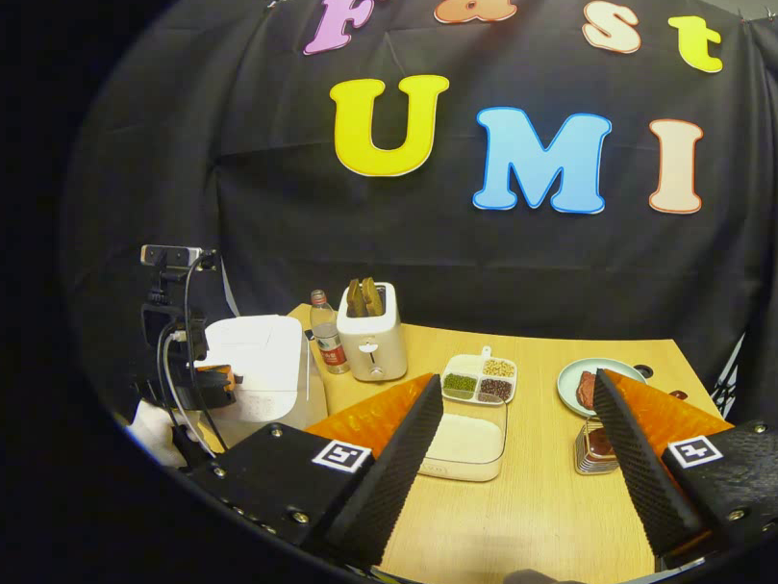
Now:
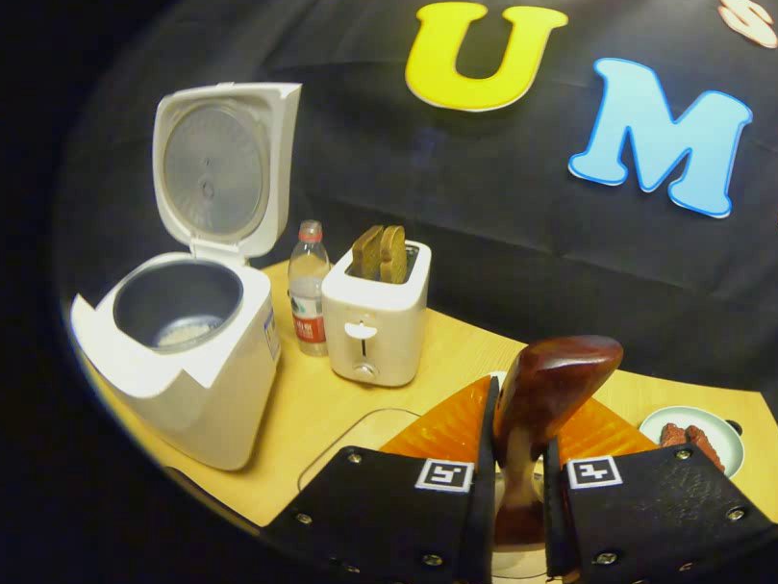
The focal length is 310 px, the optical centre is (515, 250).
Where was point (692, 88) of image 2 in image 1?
[558, 115]
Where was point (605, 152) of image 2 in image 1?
[497, 186]
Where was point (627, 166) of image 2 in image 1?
[516, 193]
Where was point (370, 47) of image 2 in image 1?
[300, 130]
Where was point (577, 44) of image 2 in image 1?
[463, 95]
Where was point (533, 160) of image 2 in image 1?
[447, 201]
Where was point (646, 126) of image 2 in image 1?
[524, 158]
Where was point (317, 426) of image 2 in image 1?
hidden
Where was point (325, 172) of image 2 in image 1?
[296, 237]
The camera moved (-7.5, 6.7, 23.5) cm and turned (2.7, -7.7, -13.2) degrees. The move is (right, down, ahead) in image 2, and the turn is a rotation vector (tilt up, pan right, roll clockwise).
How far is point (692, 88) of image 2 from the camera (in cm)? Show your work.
Same point in image 1: (558, 115)
Lens distortion: too large to triangulate
Depth ≈ 47.1 cm
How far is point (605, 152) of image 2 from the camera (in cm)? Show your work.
Same point in image 1: (497, 186)
Lens distortion: too large to triangulate
Depth ≈ 53.5 cm
